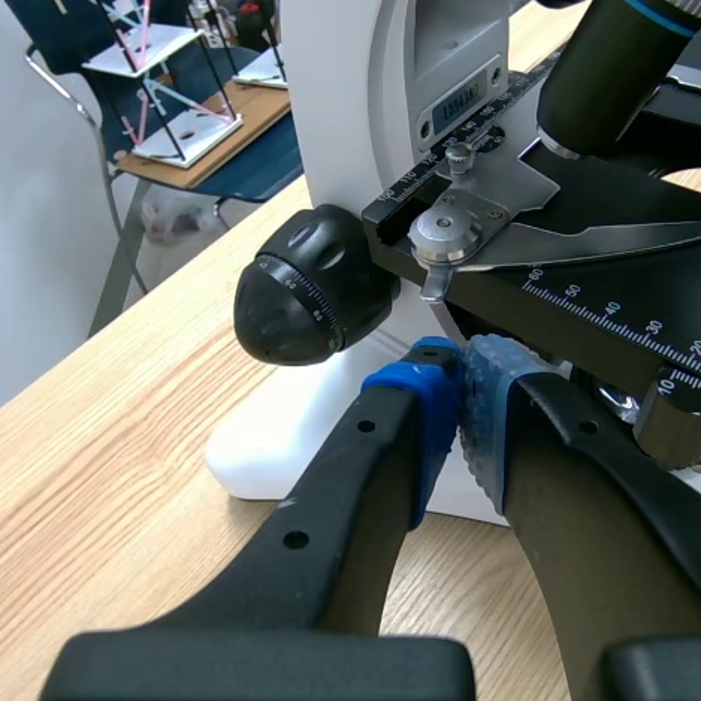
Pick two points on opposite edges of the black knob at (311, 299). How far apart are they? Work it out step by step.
Physical size ≈ 4.9 cm
Endpoints: (270, 237), (343, 348)
Apparent size = √((343 - 270)² + (348 - 237)²) = 133 px
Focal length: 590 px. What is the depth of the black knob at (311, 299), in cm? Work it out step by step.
Depth = focal length × physical size / apparent size = 590 × 4.9 / 133 = 21.7 cm
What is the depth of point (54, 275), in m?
1.250
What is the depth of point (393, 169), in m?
0.199
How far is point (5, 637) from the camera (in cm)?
29.1
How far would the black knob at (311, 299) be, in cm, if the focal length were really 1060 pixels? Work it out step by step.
Depth = focal length × physical size / apparent size = 1060 × 4.9 / 133 = 39.1 cm
